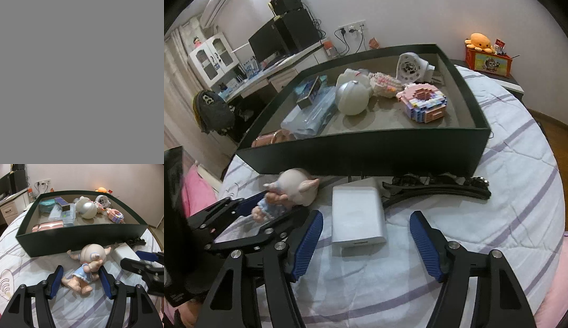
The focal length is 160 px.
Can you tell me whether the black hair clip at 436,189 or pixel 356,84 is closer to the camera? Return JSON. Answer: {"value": "black hair clip at 436,189"}
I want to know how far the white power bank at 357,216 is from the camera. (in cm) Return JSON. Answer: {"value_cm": 11.4}
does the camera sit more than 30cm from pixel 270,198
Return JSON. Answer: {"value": false}
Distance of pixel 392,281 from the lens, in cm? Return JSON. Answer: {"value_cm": 9.3}
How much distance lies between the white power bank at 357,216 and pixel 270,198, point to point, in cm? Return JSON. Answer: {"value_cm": 7.9}
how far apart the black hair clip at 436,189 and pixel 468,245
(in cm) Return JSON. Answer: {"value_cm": 5.3}
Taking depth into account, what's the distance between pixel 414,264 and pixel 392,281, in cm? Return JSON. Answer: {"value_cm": 2.1}
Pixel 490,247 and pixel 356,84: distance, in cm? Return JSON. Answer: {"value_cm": 21.5}
